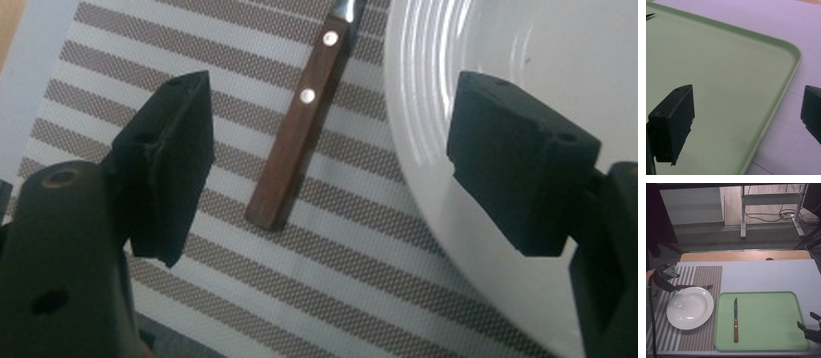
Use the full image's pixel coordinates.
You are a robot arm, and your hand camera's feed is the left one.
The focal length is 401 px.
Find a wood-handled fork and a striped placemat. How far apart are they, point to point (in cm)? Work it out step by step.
Wood-handled fork: at (307, 114), depth ≈ 17.0 cm
Striped placemat: at (194, 35), depth ≈ 19.6 cm
Gap across the image ≈ 6.9 cm
Depth gap = 19.6 - 17.0 = 2.6 cm
Straight-line distance = √(gap across the image² + depth gap²) = √(6.9² + 2.6²) = 7.4 cm
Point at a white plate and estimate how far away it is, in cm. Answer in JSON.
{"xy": [561, 28], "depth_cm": 15.2}
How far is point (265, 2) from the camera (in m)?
0.189
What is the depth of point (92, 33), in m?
0.211
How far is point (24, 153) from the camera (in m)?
0.214
